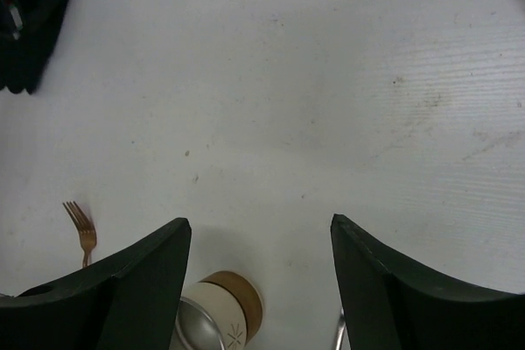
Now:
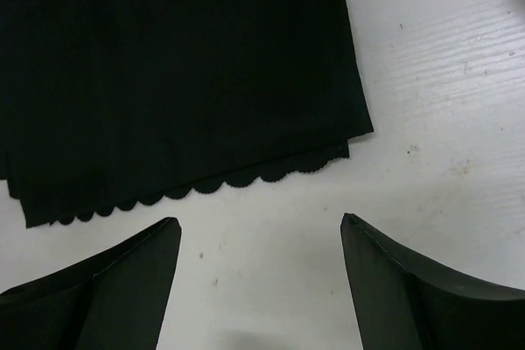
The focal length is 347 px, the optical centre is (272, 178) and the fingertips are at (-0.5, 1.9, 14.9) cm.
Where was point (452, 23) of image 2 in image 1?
out of view
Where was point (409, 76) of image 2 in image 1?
[409, 18]
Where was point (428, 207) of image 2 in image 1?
[400, 130]
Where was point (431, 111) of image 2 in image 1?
[420, 50]
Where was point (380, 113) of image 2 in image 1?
[378, 45]
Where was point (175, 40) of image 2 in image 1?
out of view
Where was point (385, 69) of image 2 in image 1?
[391, 8]
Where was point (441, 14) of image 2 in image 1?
out of view
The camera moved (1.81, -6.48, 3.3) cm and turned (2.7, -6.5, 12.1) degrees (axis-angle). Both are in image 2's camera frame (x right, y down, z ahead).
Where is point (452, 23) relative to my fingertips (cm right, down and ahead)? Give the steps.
Match in image 1: out of view, so can't triangulate
Depth: about 20.1 cm
Right of the camera: about 10.6 cm
Down from the camera: about -9.1 cm
Offset = (right, down, depth) - fingertips = (10.6, -9.1, 20.1) - (-0.5, 1.9, 14.9) = (11.1, -11.0, 5.2) cm
Would the fingertips close on that exact spot? no
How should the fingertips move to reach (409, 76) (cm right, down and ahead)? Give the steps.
Match in image 1: (409, 18)
Lens distortion: small
With the camera's turn undone = (409, 18) rotated by (-2.7, 6.5, -12.1) degrees = (416, 1)
Shift in y = 1 - 76 = -75 px
Pixels from centre = 1 - 178 = -177 px
Depth = (focal length * move down - pixels from centre * move ahead) / shift = (347 * (-6.48) - (-177) * 3.3) / (-75) = (-2248.56 - (-584.1)) / (-75) = -1664.46 / (-75) = 22.2 cm
Right of the camera = (x - centre x) * depth / focal length = (409 - 272) * 22.2 / 347 = 8.8 cm
Down from the camera = (y - centre y) * depth / focal length = (76 - 178) * 22.2 / 347 = -6.5 cm
Offset = (right, down, depth) - fingertips = (8.8, -6.5, 22.2) - (-0.5, 1.9, 14.9) = (9.3, -8.4, 7.3) cm
Would the fingertips close on that exact spot? no
